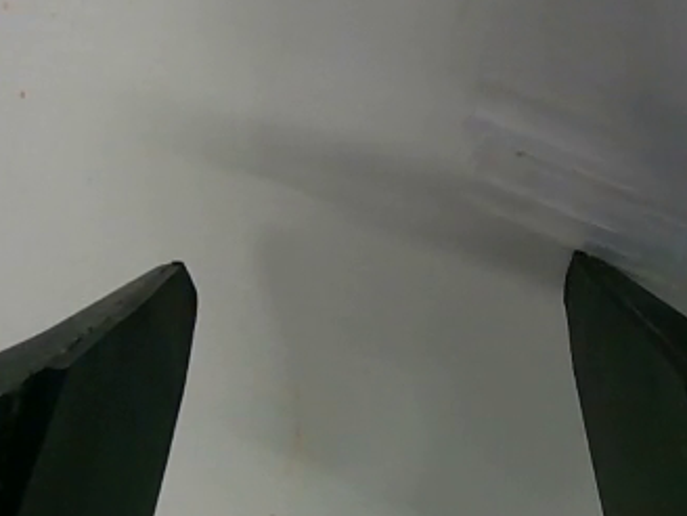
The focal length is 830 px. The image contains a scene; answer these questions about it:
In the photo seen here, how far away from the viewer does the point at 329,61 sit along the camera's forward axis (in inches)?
6.10

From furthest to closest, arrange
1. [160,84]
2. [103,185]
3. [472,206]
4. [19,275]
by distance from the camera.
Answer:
[19,275], [103,185], [160,84], [472,206]

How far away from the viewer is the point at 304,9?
152 mm

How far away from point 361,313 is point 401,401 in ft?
0.074

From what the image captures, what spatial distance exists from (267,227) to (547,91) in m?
0.071

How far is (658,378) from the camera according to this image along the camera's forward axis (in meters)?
0.095

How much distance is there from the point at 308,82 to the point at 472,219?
0.135 ft

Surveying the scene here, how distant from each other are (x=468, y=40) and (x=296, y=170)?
0.048m

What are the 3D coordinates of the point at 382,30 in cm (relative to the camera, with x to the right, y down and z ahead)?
(0.7, -4.1, 14.7)

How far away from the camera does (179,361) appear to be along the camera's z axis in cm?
14.4

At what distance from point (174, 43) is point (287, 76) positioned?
0.027 m

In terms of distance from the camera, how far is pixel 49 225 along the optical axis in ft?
0.714

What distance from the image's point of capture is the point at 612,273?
13.2 centimetres

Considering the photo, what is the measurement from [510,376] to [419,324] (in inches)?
0.83

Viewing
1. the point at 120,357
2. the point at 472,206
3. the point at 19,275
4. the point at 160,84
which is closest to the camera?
the point at 120,357

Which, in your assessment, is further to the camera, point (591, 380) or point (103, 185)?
point (103, 185)

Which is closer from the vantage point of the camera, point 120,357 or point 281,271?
point 120,357

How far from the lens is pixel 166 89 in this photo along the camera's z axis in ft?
0.583

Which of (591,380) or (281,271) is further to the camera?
(281,271)

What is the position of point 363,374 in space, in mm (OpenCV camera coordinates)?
(5, 25, 188)

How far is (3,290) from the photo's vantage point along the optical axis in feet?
0.787

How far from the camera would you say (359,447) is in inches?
7.88

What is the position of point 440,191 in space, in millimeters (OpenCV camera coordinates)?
(19, -13, 157)
